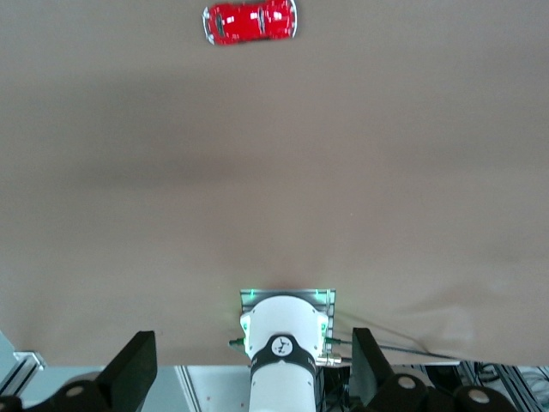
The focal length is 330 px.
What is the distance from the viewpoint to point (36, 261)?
2.131 ft

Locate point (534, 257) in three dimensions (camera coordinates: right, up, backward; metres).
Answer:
(0.479, -0.088, -0.612)

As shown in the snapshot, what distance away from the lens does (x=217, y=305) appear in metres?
0.704

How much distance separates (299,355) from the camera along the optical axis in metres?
0.597

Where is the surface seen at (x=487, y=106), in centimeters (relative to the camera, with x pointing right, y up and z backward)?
(29.9, 14.7, -46.8)

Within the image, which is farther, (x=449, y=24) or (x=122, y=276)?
(x=122, y=276)

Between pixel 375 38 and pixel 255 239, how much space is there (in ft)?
1.209

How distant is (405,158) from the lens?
514mm

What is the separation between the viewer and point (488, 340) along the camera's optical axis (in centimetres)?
74.7

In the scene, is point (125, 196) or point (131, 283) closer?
point (125, 196)

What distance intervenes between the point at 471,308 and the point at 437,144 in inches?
15.57

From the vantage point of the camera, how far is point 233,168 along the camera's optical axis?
0.531 metres

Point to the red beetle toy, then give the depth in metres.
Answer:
[251, 22], 0.407 metres

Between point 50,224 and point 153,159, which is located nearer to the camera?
point 153,159

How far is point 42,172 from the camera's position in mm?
542

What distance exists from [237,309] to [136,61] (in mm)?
502

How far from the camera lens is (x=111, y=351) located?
31.64 inches

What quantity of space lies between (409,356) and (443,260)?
0.299 m
